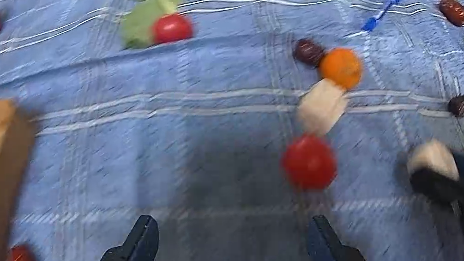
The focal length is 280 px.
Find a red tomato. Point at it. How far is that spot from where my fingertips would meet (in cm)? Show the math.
Where the fingertips would meet: pixel (232, 219), depth ≈ 13.1 cm
Red tomato: pixel (309, 164), depth ≈ 14.9 cm
Forward = object depth − fingertip depth = 14.9 − 13.1 = 1.8 cm
Right of the fingertips ≈ 4.1 cm
Down from the fingertips ≈ -2.4 cm
Straight-line distance = √(forward² + right² + down²) = √(1.8² + 4.1² + (-2.4)²) = 5.1 cm
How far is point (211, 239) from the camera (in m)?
0.151
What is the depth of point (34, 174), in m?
0.172
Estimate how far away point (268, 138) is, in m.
0.182
